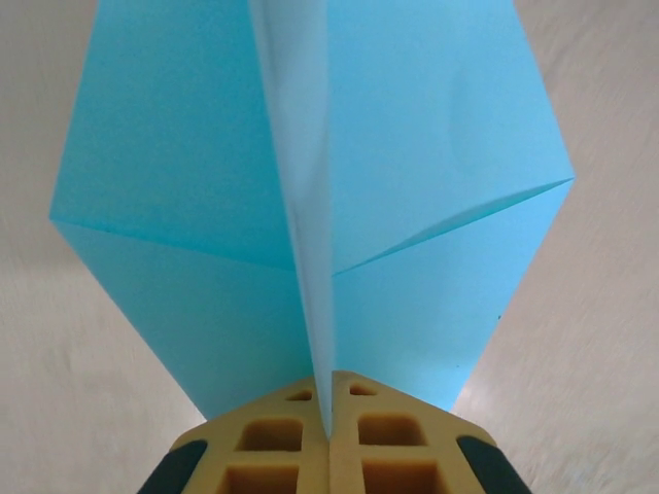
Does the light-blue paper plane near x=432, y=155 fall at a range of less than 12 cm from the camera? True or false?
true
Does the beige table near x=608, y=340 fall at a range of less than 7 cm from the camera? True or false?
false
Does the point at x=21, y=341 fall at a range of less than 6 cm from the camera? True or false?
false
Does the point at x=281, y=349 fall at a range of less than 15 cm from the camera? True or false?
true
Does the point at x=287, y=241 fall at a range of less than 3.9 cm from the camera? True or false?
false
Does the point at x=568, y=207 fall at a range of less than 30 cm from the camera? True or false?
true
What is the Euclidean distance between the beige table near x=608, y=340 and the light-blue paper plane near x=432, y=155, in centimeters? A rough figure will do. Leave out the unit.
14
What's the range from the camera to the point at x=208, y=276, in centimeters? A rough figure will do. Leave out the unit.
8
